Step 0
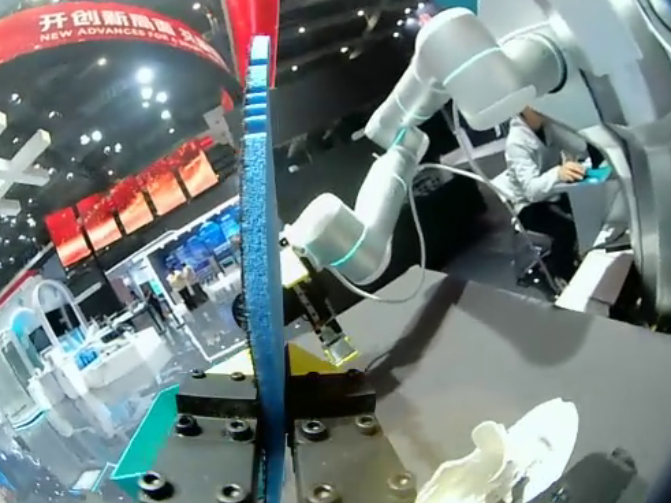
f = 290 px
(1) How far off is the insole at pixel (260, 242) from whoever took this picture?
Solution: Roughly 0.07 metres from the viewpoint.
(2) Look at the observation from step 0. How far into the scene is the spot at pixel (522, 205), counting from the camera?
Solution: Somewhere near 1.40 metres.
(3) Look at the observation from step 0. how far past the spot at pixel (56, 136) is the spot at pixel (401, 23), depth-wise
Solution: About 1.85 metres further away.
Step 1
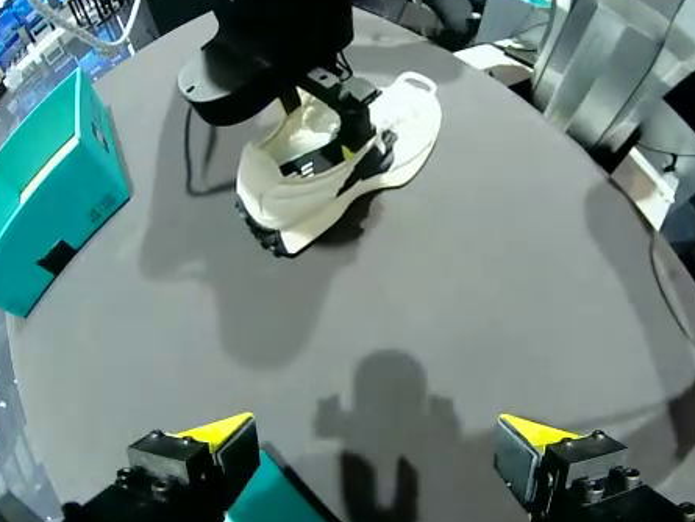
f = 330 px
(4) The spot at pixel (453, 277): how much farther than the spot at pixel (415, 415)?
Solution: Something like 0.06 metres.
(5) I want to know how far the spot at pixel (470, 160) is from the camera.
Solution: Approximately 0.41 metres.
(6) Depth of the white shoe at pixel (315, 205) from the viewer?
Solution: Maybe 0.33 metres.
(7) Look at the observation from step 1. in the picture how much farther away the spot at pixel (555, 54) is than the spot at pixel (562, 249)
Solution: The gap is 0.25 metres.
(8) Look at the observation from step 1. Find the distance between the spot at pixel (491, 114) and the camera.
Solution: Estimated at 0.45 metres.
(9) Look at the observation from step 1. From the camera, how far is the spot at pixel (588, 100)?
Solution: I'd say 0.57 metres.
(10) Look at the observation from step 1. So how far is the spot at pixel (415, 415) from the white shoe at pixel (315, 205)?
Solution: Somewhere around 0.23 metres.
